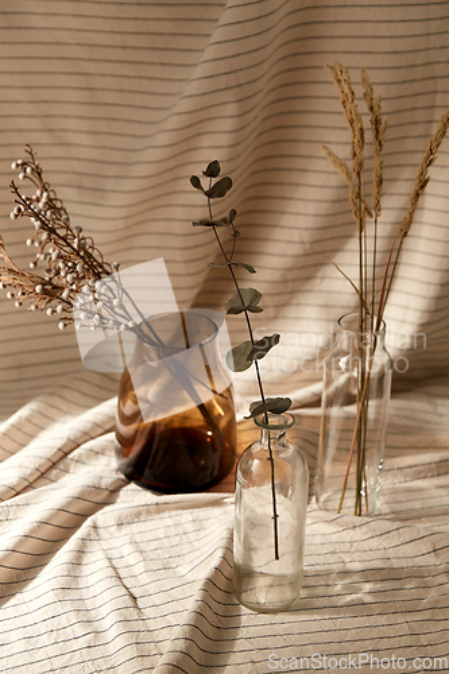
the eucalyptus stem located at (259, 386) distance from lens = 0.980 metres
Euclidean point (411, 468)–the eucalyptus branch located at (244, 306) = 0.380 metres
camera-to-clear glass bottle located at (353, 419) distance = 1.072 metres
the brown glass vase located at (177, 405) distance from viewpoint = 1.055 metres
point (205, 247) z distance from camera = 1.266 metres
